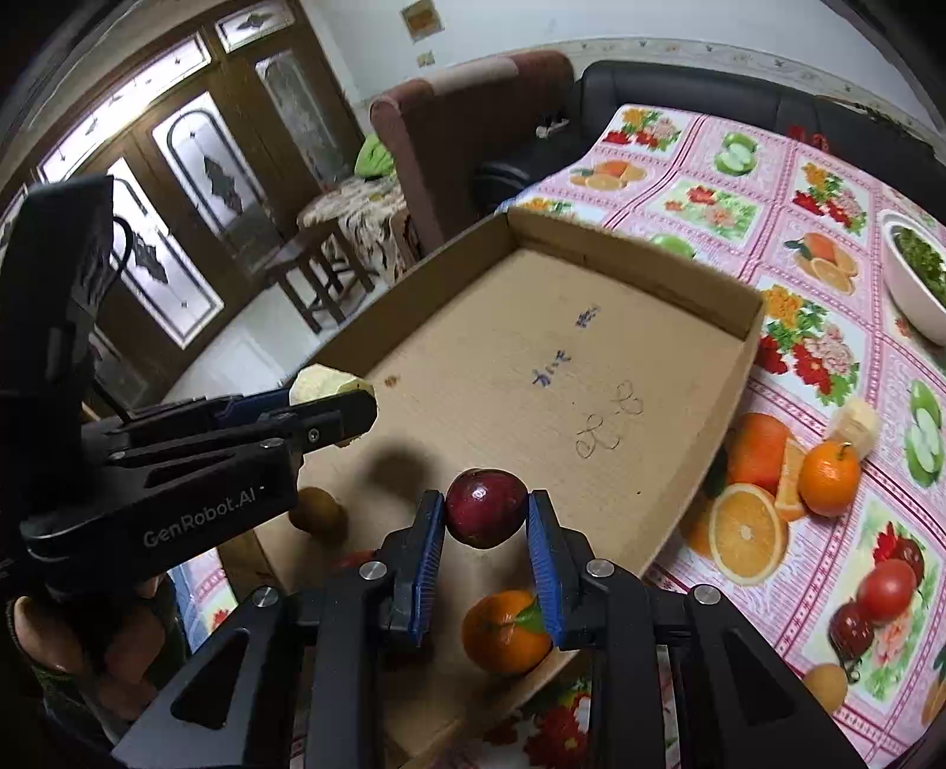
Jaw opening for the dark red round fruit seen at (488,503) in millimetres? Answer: 27 millimetres.
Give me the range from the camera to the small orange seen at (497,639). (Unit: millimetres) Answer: 107 millimetres.
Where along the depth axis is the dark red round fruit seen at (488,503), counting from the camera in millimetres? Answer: 114 millimetres.
